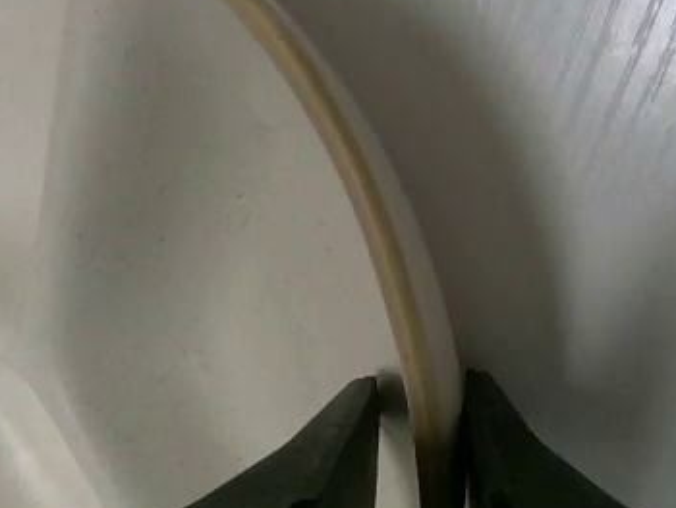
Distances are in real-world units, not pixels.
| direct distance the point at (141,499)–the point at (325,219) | 9.5 centimeters |
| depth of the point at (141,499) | 19.2 centimeters |
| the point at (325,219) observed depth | 14.2 centimeters |
